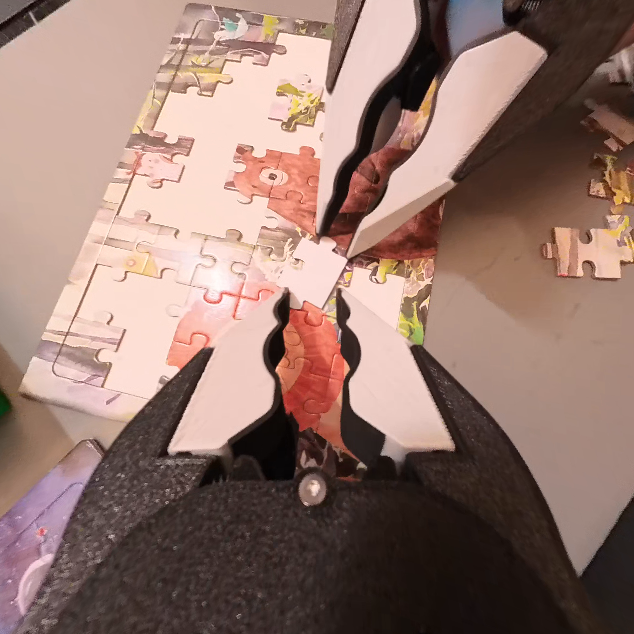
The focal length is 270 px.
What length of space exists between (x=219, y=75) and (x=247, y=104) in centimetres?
3.4

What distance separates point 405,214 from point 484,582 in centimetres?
12.5

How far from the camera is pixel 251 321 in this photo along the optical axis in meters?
0.107

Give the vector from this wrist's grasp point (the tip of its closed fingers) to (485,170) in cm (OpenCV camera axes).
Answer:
(11.0, -8.1, 2.1)

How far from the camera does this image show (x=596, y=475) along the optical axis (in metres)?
0.137

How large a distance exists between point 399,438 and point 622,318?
7.12 inches

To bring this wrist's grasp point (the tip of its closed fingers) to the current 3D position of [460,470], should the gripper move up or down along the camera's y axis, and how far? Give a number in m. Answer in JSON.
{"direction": "down", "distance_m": 0.048}

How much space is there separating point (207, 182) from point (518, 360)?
219mm

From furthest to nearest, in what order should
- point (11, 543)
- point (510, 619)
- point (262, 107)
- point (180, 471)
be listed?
point (262, 107) → point (11, 543) → point (180, 471) → point (510, 619)

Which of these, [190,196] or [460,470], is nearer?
[460,470]

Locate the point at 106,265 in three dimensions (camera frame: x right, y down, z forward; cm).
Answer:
(-13.1, -3.2, 16.6)

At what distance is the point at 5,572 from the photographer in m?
0.130

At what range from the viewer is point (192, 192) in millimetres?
175

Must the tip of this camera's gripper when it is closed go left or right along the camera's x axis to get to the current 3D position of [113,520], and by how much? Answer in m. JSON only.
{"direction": "left", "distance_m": 0.039}

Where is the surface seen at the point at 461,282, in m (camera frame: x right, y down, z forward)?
(0.087, -0.021, 0.159)

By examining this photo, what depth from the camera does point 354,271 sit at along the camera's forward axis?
16.2 centimetres

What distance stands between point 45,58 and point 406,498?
0.352 m

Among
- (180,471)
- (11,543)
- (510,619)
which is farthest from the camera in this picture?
(11,543)

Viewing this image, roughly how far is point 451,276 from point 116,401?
206mm

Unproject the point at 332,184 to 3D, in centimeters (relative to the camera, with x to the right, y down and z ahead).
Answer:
(0.8, -6.7, 13.4)

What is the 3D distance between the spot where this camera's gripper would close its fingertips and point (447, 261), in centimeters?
8.2

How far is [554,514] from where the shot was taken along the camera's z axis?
13.3cm

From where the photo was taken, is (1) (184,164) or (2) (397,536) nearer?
(2) (397,536)

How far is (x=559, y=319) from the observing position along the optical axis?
0.153m

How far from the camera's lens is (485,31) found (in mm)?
100

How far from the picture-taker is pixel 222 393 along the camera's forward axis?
0.249ft

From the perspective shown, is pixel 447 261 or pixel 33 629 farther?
pixel 447 261
